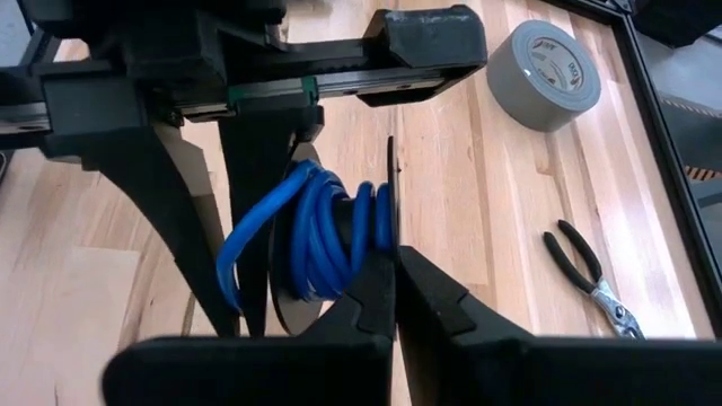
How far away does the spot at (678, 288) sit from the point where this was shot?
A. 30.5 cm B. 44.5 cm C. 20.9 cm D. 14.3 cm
B. 44.5 cm

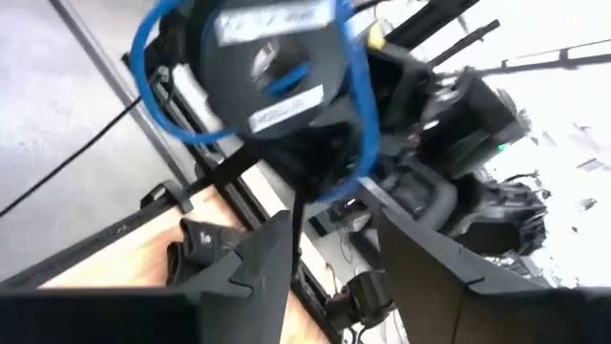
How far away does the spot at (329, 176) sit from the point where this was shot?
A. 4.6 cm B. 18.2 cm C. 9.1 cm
B. 18.2 cm

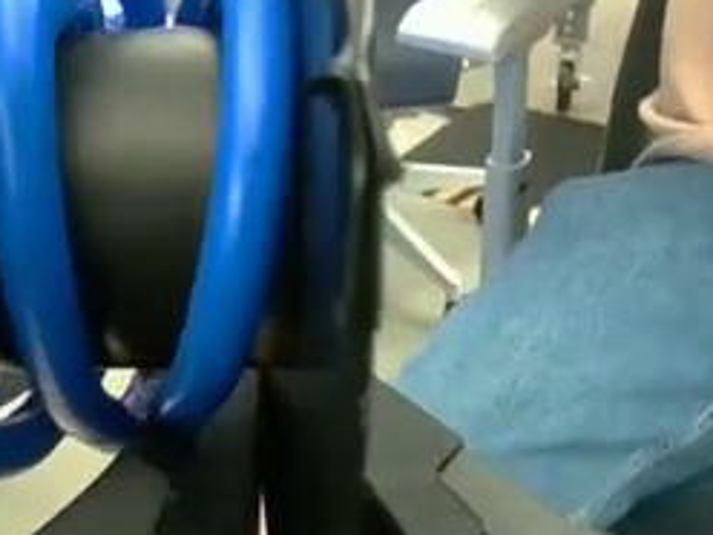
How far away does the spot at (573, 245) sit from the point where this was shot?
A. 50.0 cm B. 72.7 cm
B. 72.7 cm

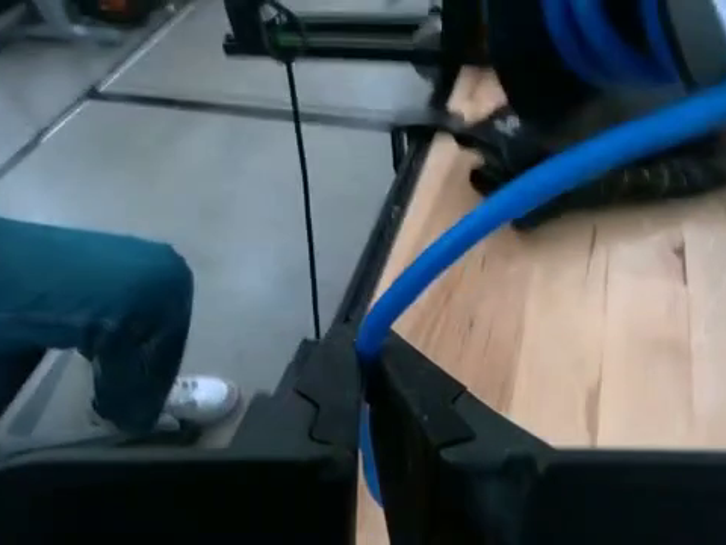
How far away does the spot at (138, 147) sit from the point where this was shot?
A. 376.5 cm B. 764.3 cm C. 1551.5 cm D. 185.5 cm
D. 185.5 cm

